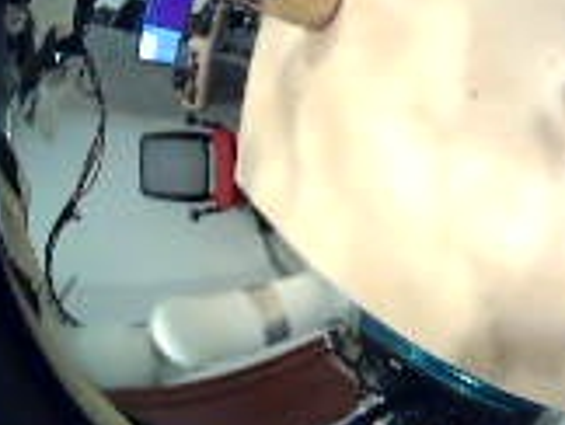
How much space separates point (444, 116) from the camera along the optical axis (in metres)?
0.21

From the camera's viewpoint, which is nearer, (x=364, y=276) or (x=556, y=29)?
(x=556, y=29)

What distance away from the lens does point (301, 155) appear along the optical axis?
461 mm

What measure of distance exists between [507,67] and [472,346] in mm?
294

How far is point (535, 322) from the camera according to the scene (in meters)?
0.17

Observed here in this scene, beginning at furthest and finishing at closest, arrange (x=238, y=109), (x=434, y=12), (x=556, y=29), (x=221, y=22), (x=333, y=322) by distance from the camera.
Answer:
(x=238, y=109), (x=221, y=22), (x=333, y=322), (x=434, y=12), (x=556, y=29)

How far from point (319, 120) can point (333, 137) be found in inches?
1.85

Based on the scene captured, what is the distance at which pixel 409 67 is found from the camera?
9.23 inches

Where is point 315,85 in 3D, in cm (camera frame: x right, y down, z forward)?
(4.0, -19.8, 40.6)

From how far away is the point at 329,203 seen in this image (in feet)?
1.32

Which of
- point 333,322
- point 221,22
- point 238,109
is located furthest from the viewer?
point 238,109

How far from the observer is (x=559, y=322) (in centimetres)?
14.8

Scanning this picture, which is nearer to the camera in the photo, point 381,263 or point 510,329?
point 510,329

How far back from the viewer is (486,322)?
0.702ft

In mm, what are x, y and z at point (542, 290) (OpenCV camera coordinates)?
(196, 92, 157)

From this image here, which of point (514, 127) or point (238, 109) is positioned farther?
point (238, 109)

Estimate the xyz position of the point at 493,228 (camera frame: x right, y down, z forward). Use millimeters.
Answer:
(173, 28, 186)

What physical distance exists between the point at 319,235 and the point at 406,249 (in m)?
0.18

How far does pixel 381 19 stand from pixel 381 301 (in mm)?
370

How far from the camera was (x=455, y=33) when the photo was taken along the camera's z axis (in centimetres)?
17.5

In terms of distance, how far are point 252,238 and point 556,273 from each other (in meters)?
2.37

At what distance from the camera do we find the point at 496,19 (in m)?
0.13

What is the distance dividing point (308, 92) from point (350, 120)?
12.8cm
